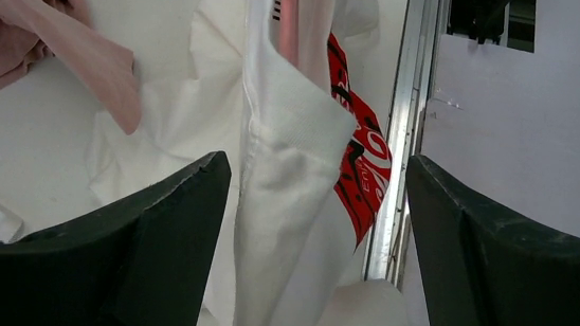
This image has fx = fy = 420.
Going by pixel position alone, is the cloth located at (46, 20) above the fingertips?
Yes
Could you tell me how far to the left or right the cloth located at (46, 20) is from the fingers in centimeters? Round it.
Left by 22 cm
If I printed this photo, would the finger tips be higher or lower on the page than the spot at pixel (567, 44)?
Lower
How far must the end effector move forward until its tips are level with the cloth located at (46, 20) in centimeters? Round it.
18 cm
